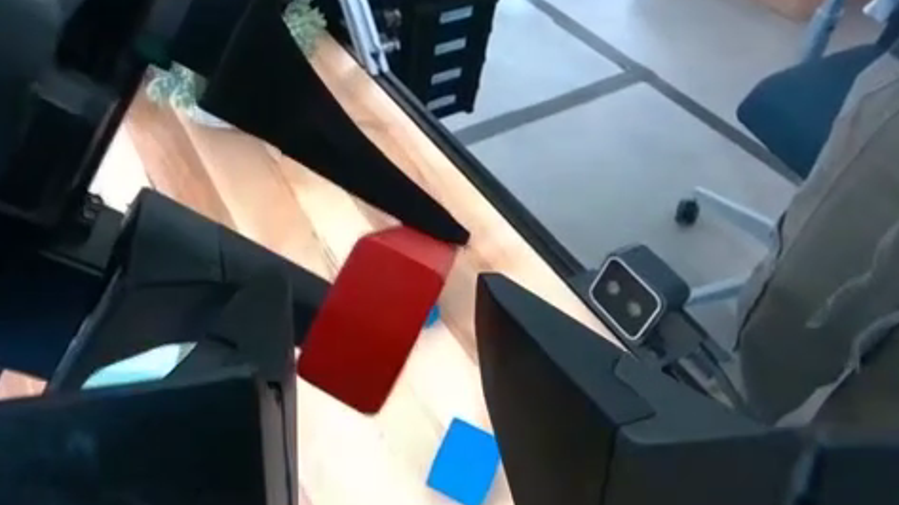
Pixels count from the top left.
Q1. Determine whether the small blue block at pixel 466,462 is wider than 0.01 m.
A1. yes

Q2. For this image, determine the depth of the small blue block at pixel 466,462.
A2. 0.319 m or so.

